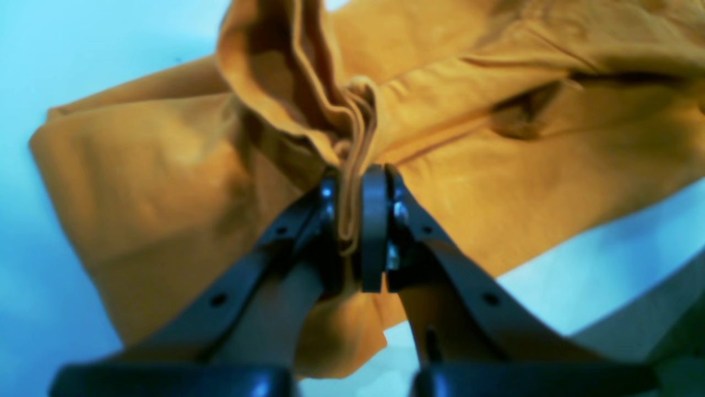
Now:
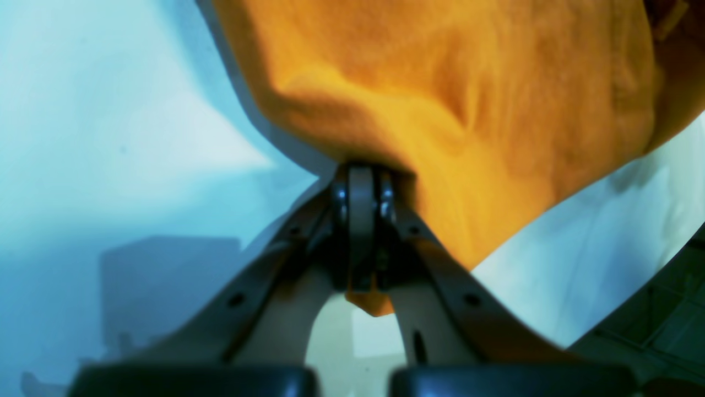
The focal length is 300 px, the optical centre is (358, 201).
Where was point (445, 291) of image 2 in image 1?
on the gripper
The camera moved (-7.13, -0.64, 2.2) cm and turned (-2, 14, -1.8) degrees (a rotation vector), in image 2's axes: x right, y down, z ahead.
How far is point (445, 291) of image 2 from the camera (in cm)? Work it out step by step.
Match in image 1: it moves with the camera, so can't triangulate
Depth: about 6.5 cm
